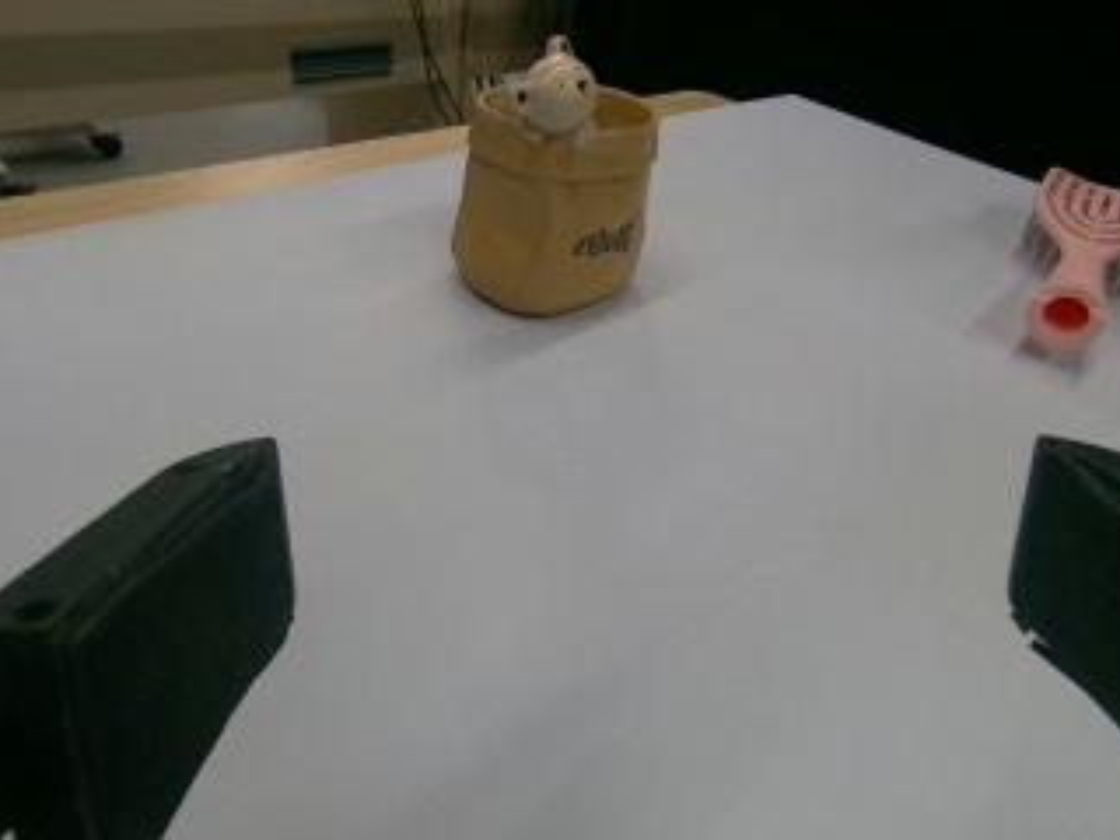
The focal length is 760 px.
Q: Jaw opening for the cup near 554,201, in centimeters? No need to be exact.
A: 7 cm.
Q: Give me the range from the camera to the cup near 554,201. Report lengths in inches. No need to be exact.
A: 11 in.
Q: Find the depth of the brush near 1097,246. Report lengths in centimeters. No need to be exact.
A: 38 cm.
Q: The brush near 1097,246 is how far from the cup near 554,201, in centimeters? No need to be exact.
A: 29 cm.
